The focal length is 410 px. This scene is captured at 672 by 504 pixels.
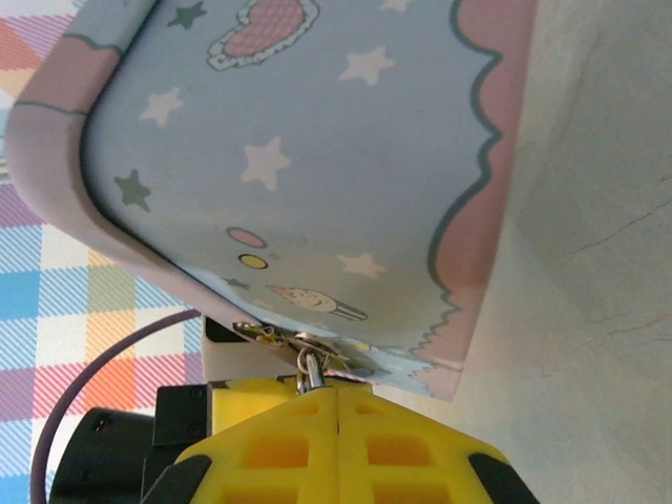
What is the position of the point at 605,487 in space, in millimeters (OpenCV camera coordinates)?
(103, 88, 154)

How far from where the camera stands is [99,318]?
752mm

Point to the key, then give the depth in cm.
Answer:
(310,365), 12.6 cm

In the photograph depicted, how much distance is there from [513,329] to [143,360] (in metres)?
0.701

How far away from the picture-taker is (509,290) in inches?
8.47

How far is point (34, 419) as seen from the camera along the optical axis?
0.709m

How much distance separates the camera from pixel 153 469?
0.164 m

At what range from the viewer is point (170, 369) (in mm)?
741

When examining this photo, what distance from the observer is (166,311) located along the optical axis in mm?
761

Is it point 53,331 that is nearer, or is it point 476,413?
point 476,413

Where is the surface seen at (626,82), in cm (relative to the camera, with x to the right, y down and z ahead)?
(9.4, -5.4, 13.0)

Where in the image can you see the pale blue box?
(316,158)

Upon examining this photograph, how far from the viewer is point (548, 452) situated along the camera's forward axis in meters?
0.191

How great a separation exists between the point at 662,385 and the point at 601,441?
42 mm

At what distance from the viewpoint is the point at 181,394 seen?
177 mm

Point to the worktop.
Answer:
[599, 264]

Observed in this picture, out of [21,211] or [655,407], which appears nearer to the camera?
[655,407]

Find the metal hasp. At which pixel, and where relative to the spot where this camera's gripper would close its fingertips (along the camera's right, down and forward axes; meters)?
(265, 332), offset (-0.022, -0.011, 0.034)

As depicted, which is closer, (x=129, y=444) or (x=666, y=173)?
(x=666, y=173)

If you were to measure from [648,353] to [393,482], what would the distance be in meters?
0.115

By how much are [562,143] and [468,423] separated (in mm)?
207
